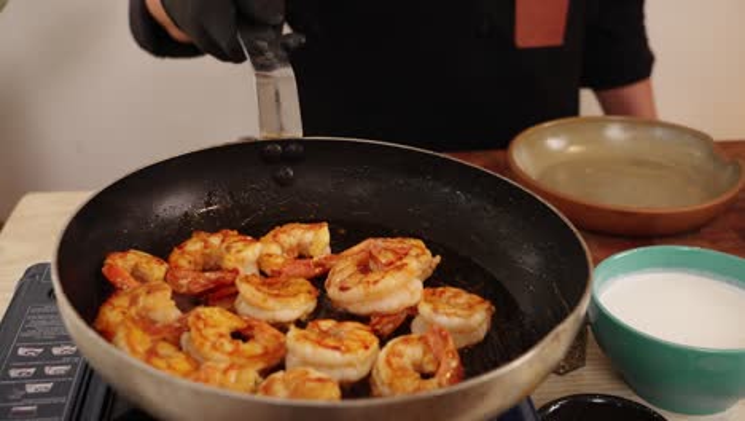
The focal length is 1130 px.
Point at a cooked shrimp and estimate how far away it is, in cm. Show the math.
Pixel: (381, 275)
Endpoints: (327, 292), (438, 257)
Apparent size = sqrt((438 - 327)^2 + (292 - 257)^2) = 116 px
Physical size: about 6.7 cm
Distance from the camera = focal length * physical size / apparent size = 1130 * 6.7 / 116 = 65.3 cm
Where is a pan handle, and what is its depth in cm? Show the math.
Pixel: (273, 82)
Endpoints: (260, 27), (285, 137)
Apparent size = sqrt((285 - 260)^2 + (137 - 27)^2) = 113 px
Physical size: about 7.1 cm
Distance from the camera = focal length * physical size / apparent size = 1130 * 7.1 / 113 = 71.0 cm
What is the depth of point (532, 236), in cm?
68.8
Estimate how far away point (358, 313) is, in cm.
64.6
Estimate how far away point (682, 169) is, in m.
0.92
